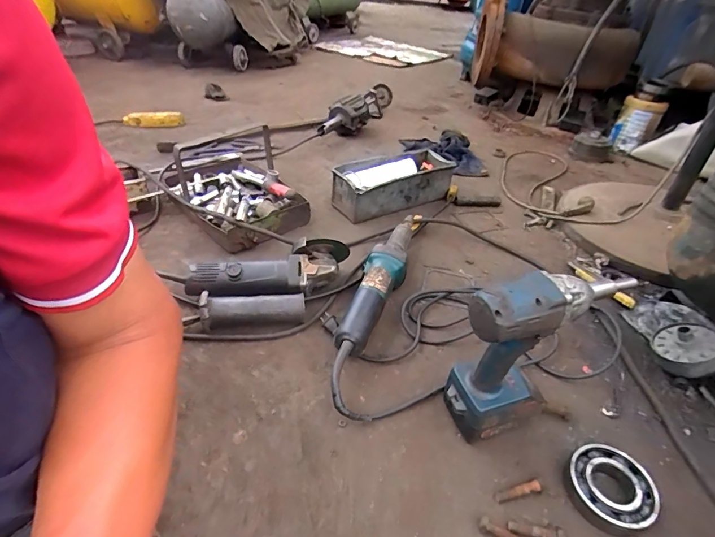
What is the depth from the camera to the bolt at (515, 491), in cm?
48.8
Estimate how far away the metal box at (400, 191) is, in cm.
102.6
